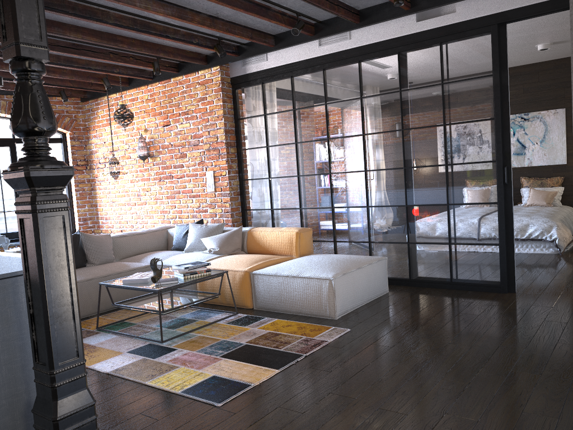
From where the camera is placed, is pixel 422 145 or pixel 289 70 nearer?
pixel 422 145

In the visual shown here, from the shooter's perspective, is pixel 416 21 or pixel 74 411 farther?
pixel 416 21

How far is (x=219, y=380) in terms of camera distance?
292 cm

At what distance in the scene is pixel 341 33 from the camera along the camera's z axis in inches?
195

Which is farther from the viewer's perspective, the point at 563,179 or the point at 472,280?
the point at 563,179

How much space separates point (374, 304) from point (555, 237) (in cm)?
310

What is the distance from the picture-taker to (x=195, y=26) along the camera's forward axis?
4901 millimetres

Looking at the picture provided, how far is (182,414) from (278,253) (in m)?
2.81

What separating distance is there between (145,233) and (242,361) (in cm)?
334

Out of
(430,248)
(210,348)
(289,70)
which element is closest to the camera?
(210,348)

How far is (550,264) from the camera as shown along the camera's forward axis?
5586mm

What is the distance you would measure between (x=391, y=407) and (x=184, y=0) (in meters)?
3.57

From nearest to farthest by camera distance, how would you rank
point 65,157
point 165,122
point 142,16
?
point 142,16 < point 165,122 < point 65,157

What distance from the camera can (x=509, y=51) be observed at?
6985 mm

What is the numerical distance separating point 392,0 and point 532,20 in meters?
2.28

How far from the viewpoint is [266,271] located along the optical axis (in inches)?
175

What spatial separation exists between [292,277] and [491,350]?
170cm

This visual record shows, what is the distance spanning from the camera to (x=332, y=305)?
13.2 feet

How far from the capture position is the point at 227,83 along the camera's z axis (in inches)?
239

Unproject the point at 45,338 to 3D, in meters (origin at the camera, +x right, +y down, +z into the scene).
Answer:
(-0.94, 0.47, 1.93)

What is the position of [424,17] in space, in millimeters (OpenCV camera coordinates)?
(1308, -1901, 4707)

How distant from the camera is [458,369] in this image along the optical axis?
2859 mm

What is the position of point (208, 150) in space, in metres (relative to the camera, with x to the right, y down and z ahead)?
(-0.98, -0.85, 6.21)
